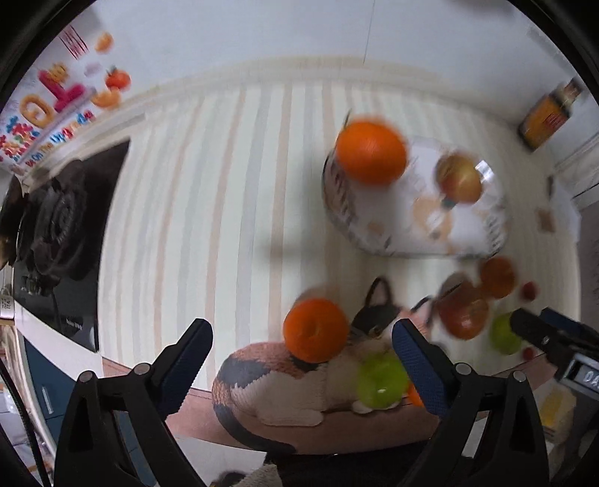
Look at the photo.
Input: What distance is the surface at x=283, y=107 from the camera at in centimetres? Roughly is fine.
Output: Roughly 31 centimetres.
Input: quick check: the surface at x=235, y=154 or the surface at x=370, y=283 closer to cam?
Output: The surface at x=370, y=283 is closest.
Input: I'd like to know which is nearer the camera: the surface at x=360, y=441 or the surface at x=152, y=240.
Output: The nearer one is the surface at x=360, y=441.
